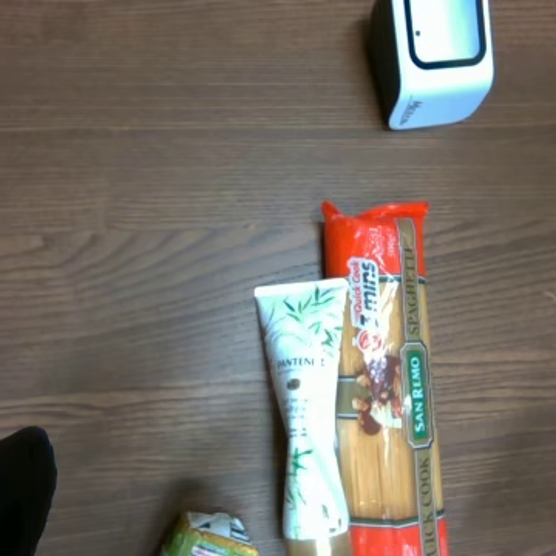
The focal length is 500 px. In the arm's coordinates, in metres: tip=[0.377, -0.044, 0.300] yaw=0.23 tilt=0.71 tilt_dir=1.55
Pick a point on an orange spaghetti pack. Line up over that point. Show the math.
Orange spaghetti pack: pixel (374, 240)
Spot straight below the gripper: (222, 408)
Error right in the picture ≈ 0.111 m
Error up in the picture ≈ 0.132 m
Picture right, in the arm's axes = (cos(yaw), sin(yaw)) = (cos(0.23), sin(0.23)) = (0.974, 0.228)
Picture up, in the arm's axes = (-sin(yaw), cos(yaw)) = (-0.228, 0.974)
Move = error right × picture right + error up × picture up = 0.111 × (0.974, 0.228) + 0.132 × (-0.228, 0.974) = (0.078, 0.154) m
Goal = tip + move = (0.377, -0.044) + (0.078, 0.154) = (0.455, 0.110) m
Distance to move = √(0.078² + 0.154²) = 0.173 m
Already lined up (within 0.02 m)? 0.173 ≥ 0.02, so no
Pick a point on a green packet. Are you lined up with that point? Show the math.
Green packet: pixel (209, 533)
Spot straight below the gripper: (222, 408)
Error right in the picture ≈ -0.007 m
Error up in the picture ≈ -0.082 m
Picture right, in the arm's axes = (cos(yaw), sin(yaw)) = (cos(0.23), sin(0.23)) = (0.974, 0.228)
Picture up, in the arm's axes = (-sin(yaw), cos(yaw)) = (-0.228, 0.974)
Move = error right × picture right + error up × picture up = -0.007 × (0.974, 0.228) + (-0.082) × (-0.228, 0.974) = (0.012, -0.081) m
Goal = tip + move = (0.377, -0.044) + (0.012, -0.081) = (0.389, -0.125) m
Distance to move = √(0.012² + (-0.081)²) = 0.082 m
Lined up (within 0.02 m)? 0.082 ≥ 0.02, so no
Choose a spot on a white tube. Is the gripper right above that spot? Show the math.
White tube: pixel (301, 308)
Spot straight below the gripper: (222, 408)
Error right in the picture ≈ 0.056 m
Error up in the picture ≈ 0.075 m
Picture right, in the arm's axes = (cos(yaw), sin(yaw)) = (cos(0.23), sin(0.23)) = (0.974, 0.228)
Picture up, in the arm's axes = (-sin(yaw), cos(yaw)) = (-0.228, 0.974)
Move = error right × picture right + error up × picture up = 0.056 × (0.974, 0.228) + 0.075 × (-0.228, 0.974) = (0.037, 0.086) m
Goal = tip + move = (0.377, -0.044) + (0.037, 0.086) = (0.414, 0.042) m
Distance to move = √(0.037² + 0.086²) = 0.094 m
Lined up (within 0.02 m)? 0.094 ≥ 0.02, so no
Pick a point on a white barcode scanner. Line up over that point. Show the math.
White barcode scanner: pixel (428, 33)
Spot straight below the gripper: (222, 408)
Error right in the picture ≈ 0.149 m
Error up in the picture ≈ 0.303 m
Picture right, in the arm's axes = (cos(yaw), sin(yaw)) = (cos(0.23), sin(0.23)) = (0.974, 0.228)
Picture up, in the arm's axes = (-sin(yaw), cos(yaw)) = (-0.228, 0.974)
Move = error right × picture right + error up × picture up = 0.149 × (0.974, 0.228) + 0.303 × (-0.228, 0.974) = (0.076, 0.329) m
Goal = tip + move = (0.377, -0.044) + (0.076, 0.329) = (0.453, 0.285) m
Distance to move = √(0.076² + 0.329²) = 0.338 m
Already lined up (within 0.02 m)? 0.338 ≥ 0.02, so no
